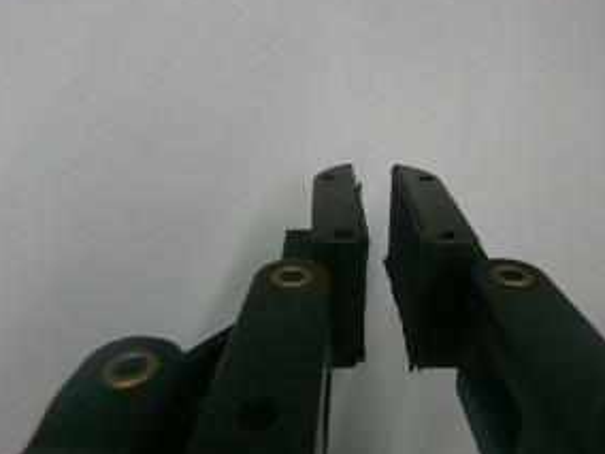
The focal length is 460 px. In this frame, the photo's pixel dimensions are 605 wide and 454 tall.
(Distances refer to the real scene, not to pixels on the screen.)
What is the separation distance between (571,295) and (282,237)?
0.084 meters

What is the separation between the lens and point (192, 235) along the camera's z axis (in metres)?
0.124

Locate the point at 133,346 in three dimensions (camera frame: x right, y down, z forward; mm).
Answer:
(-23, 16, 65)

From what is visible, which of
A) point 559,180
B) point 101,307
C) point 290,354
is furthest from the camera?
point 559,180

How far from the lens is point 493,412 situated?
0.067 metres

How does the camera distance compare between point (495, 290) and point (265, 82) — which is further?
point (265, 82)

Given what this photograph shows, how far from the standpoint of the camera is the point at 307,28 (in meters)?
0.152

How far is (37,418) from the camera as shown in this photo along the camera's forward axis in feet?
0.347

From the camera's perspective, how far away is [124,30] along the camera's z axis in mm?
145

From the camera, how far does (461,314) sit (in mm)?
79

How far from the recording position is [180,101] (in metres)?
0.138

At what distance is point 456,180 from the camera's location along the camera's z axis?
13.6 centimetres

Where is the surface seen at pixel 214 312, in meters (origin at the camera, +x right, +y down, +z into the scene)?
(-0.022, 0.021, 0.117)

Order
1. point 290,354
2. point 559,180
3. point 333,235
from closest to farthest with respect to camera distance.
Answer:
1. point 290,354
2. point 333,235
3. point 559,180

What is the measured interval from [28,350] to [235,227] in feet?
0.180

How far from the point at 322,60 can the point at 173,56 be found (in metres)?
0.046

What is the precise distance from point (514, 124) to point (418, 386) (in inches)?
3.53

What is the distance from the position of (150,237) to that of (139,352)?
0.063m

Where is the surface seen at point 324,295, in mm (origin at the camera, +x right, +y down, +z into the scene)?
(4, 10, 70)

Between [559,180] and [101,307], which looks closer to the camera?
[101,307]

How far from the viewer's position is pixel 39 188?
125mm

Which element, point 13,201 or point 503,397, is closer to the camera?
point 503,397

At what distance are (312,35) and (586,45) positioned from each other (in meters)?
0.102
